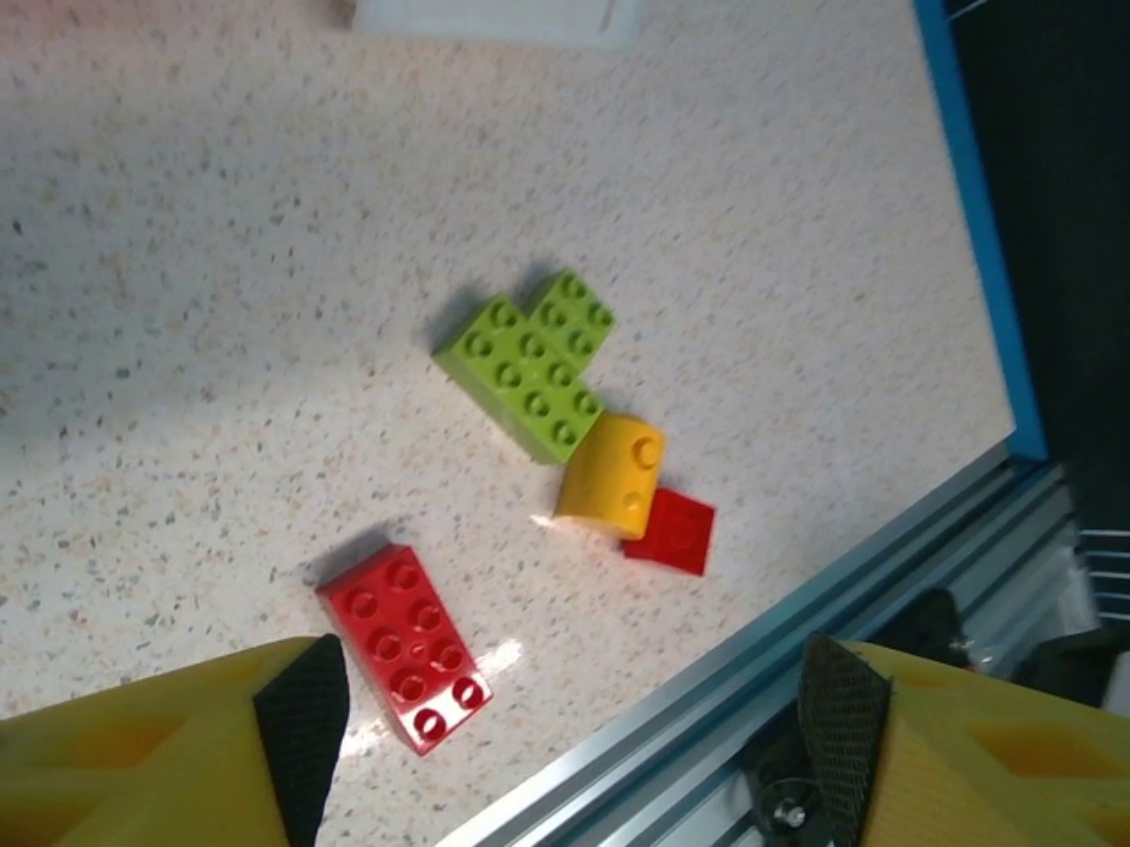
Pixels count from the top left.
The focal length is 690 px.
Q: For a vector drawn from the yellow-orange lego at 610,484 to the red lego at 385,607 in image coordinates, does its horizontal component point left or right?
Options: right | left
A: left
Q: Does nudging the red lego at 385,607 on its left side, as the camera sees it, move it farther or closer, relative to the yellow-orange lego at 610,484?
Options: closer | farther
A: closer
